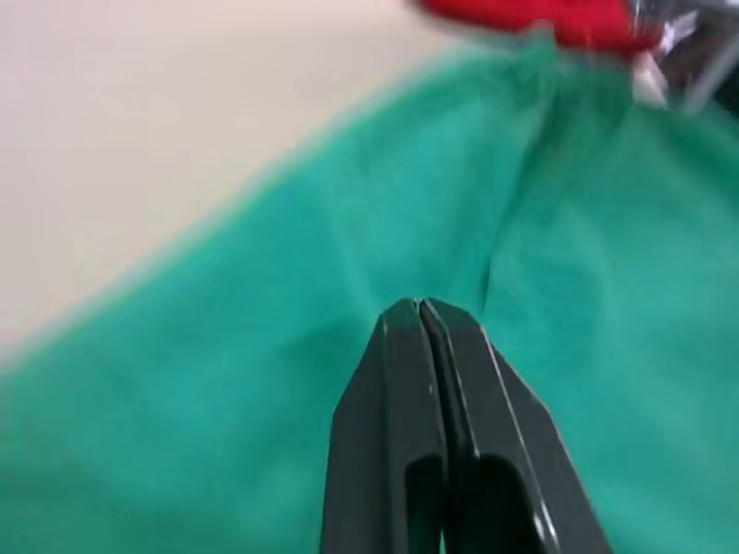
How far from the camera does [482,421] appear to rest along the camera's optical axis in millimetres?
59

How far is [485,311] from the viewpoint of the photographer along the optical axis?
132 millimetres

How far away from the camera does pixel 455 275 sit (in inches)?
5.43

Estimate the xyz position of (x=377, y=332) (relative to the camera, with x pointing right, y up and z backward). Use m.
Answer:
(0.001, -0.009, -0.074)

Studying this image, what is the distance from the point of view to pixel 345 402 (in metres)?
0.065

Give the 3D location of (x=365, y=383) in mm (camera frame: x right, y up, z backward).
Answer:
(-1, -16, -66)

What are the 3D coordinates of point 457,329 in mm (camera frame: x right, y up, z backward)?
(14, -9, -73)

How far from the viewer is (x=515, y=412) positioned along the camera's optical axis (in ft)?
0.204

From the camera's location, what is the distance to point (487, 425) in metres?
0.059

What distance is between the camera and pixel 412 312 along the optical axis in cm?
8.2

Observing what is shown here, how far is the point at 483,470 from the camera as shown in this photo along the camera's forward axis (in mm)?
57

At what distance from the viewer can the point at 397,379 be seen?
2.52 inches
